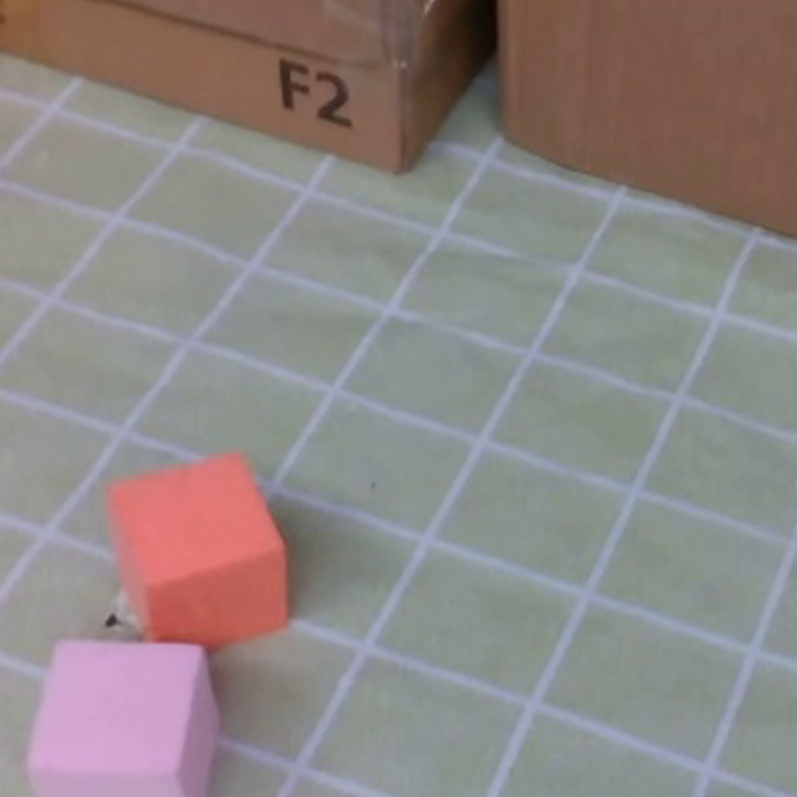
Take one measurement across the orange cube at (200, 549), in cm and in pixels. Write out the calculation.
True size ≈ 5.0 cm
Opposite edges: (178, 464), (225, 646)
Size in pixels = √((225 − 178)² + (646 − 464)²) = 188 px
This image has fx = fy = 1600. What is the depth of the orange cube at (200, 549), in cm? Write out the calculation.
Distance = focal length × true size ÷ size in pixels = 1600 × 5.0 ÷ 188 = 42.6 cm
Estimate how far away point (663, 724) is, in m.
0.424
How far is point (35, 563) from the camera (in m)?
0.441
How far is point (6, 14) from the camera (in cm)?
55.4
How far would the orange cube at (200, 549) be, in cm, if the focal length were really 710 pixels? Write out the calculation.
Distance = focal length × true size ÷ size in pixels = 710 × 5.0 ÷ 188 = 18.9 cm
